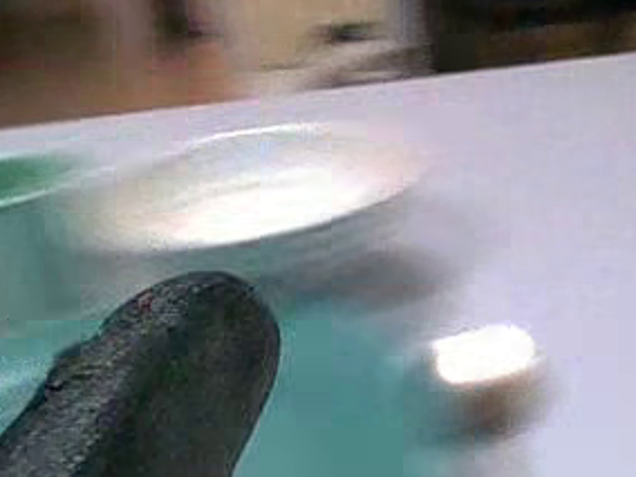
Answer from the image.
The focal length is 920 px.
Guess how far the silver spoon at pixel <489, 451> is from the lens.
around 34.2 centimetres
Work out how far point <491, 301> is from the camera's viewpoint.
around 44.4 centimetres
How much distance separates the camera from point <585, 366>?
around 38.0 centimetres
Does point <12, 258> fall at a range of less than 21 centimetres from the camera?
no
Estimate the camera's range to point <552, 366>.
around 38.3 centimetres
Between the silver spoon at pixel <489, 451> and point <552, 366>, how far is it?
around 6.0 centimetres
